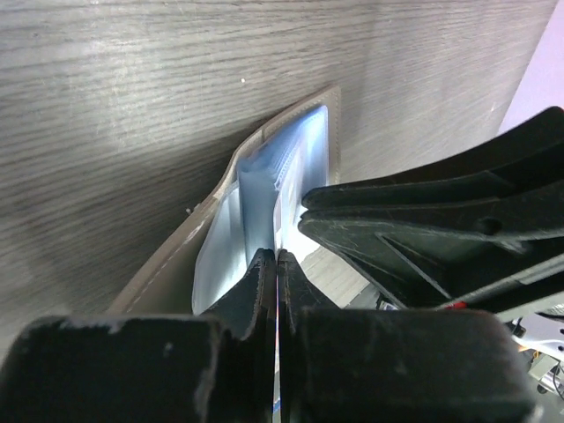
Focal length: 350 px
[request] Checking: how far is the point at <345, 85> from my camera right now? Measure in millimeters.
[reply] 181 millimeters
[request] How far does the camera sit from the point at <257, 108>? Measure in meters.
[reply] 0.141 meters
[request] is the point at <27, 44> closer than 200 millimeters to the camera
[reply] yes
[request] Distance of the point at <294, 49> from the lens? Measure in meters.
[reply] 0.141 meters
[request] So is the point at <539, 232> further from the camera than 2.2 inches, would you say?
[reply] yes
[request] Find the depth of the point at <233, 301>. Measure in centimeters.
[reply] 8.8 centimeters
